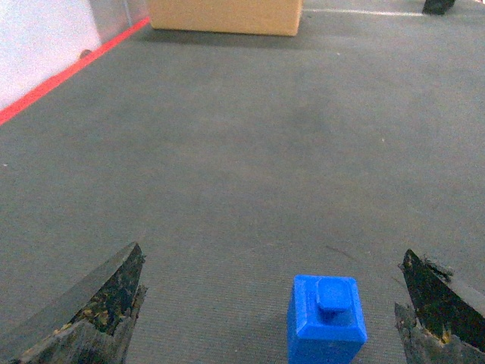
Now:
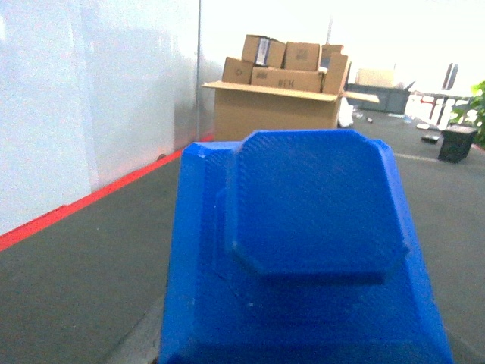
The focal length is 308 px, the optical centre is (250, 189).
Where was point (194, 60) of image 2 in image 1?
out of view
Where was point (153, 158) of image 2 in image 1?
[74, 57]
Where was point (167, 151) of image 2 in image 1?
[92, 45]
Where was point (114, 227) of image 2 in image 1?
[30, 157]
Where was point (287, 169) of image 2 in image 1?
moved
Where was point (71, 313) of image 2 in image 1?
out of view
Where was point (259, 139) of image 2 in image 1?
moved
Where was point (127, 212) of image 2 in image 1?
[46, 135]
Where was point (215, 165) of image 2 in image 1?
moved
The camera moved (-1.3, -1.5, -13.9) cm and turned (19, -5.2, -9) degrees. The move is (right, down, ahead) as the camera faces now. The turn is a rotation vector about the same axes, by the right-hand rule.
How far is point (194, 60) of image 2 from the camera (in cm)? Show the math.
Same point in image 1: out of view, so can't triangulate
Depth by eye: about 115.8 cm
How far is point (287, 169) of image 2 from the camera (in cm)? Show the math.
Same point in image 1: it moved, so can't triangulate
Depth by eye: about 6.3 cm
